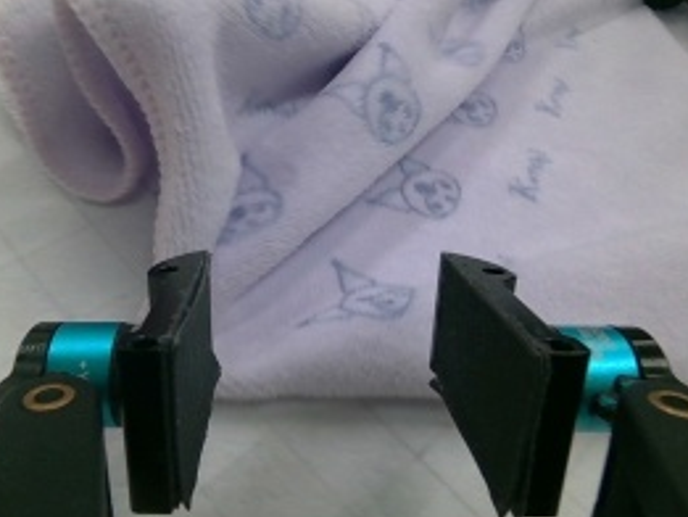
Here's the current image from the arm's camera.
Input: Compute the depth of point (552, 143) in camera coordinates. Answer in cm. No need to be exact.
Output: 21 centimetres
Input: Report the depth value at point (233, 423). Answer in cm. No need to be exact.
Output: 12 centimetres
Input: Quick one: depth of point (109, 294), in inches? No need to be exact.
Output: 5 inches
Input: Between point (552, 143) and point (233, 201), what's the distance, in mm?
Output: 127 millimetres
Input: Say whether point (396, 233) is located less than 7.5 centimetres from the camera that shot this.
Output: no
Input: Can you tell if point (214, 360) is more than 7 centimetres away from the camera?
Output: yes
